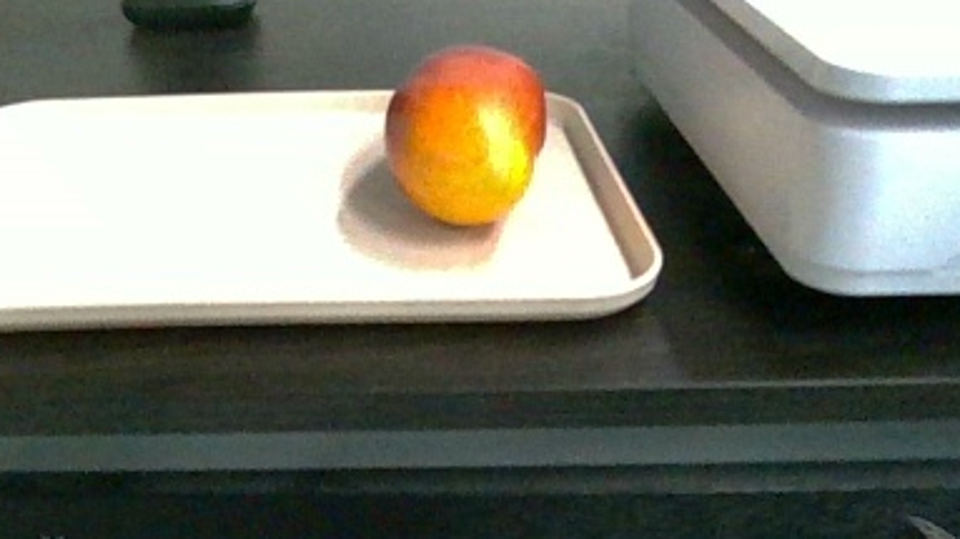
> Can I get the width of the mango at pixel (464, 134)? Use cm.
Approximately 6.1 cm.
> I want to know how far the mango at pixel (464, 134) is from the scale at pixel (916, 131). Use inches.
Around 5.9 in, point to point.
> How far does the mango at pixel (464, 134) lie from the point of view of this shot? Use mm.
About 376 mm from the camera.
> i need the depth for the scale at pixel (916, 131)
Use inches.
That's 11.7 in.
